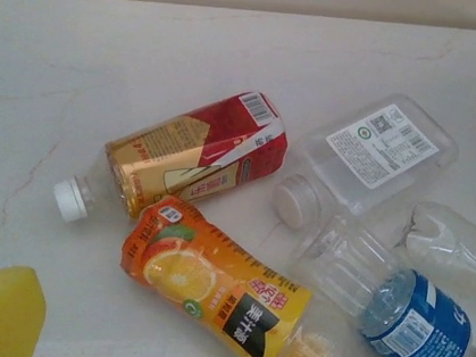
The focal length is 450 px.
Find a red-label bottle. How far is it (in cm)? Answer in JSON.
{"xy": [194, 157], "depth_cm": 33.8}
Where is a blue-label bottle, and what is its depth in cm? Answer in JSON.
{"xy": [416, 328], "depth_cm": 28.0}
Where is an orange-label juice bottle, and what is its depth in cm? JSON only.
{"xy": [223, 288], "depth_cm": 28.1}
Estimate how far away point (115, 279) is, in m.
0.33
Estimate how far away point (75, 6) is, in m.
0.52
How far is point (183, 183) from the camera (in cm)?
33.8
